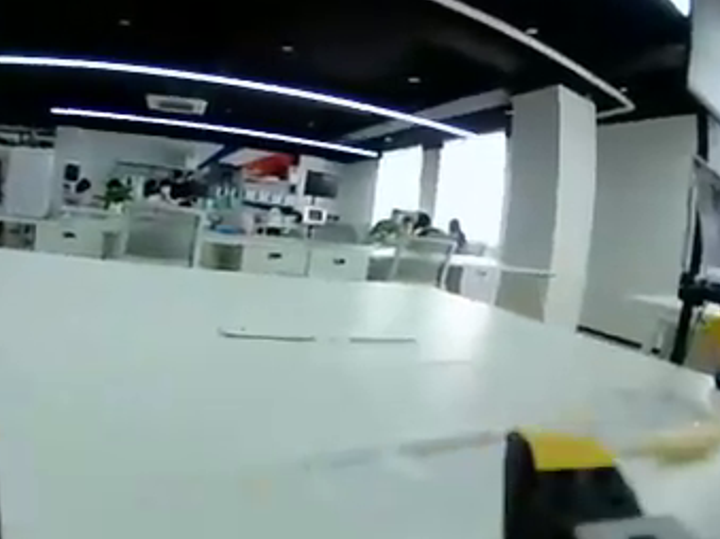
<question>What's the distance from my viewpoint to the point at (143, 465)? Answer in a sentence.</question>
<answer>The depth is 0.8 feet.</answer>
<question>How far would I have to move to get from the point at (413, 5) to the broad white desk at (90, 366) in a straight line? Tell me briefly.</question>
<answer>Straight line: 12.4 feet.</answer>
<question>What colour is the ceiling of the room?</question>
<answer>Black</answer>
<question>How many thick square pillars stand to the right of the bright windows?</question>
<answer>There is one pillar.</answer>
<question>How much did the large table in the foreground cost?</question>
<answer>Can't tell from the photo</answer>
